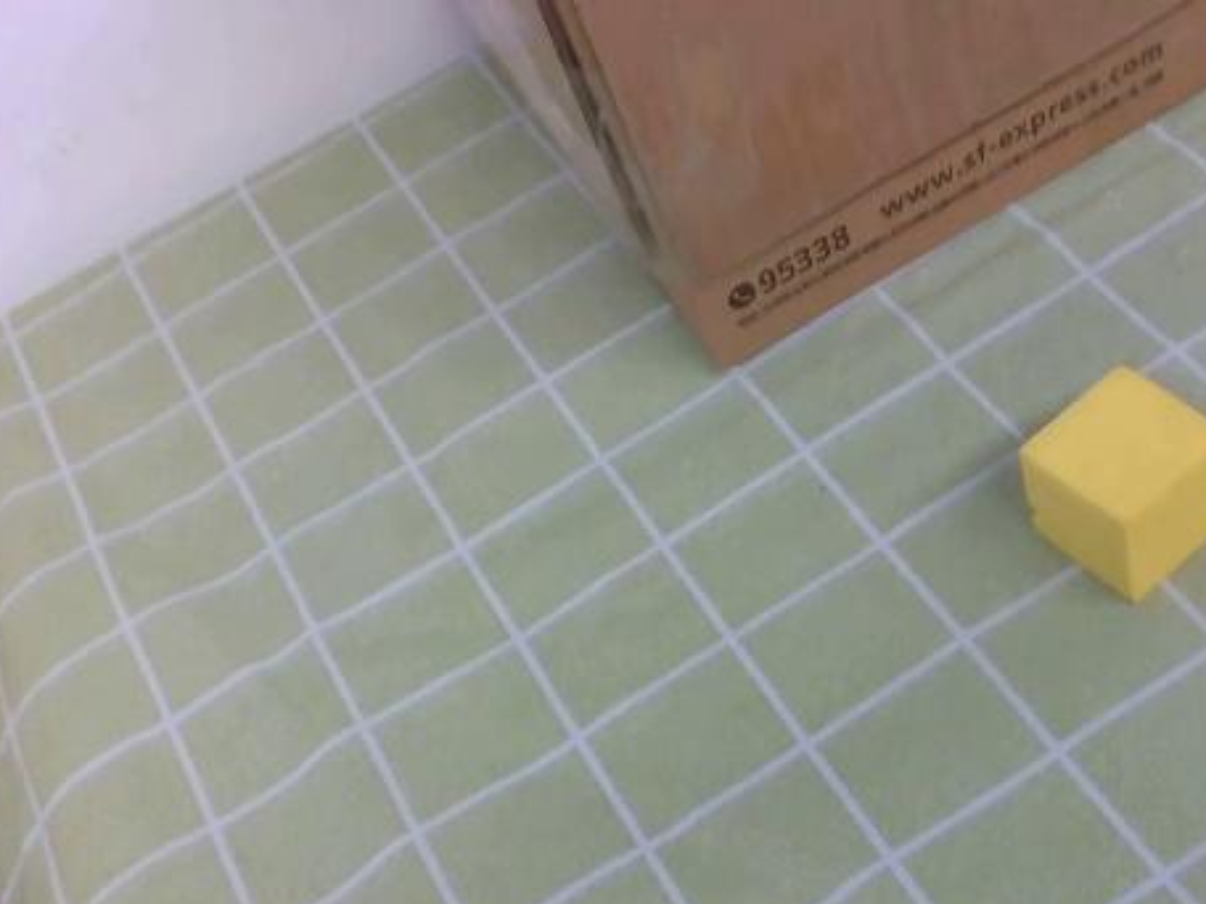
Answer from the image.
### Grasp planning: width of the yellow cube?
4.9 centimeters.

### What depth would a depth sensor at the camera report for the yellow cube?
38.1 centimeters.

